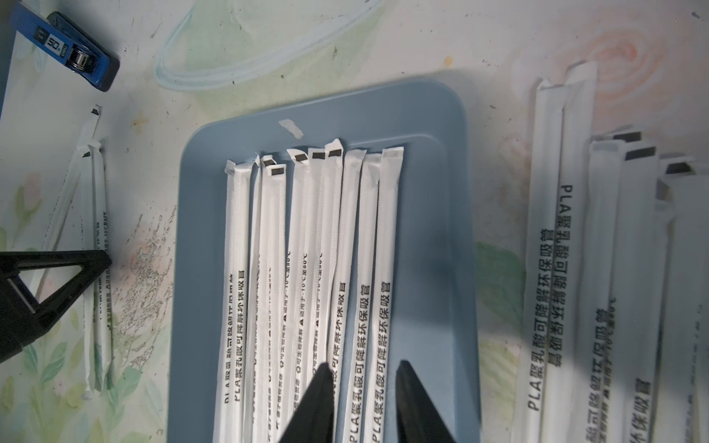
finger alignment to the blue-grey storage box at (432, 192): Right 4.7 cm, up 3.6 cm
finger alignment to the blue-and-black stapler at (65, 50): Left 29.1 cm, up 12.4 cm
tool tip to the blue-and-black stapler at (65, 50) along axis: 23.0 cm
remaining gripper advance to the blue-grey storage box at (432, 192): 8.6 cm
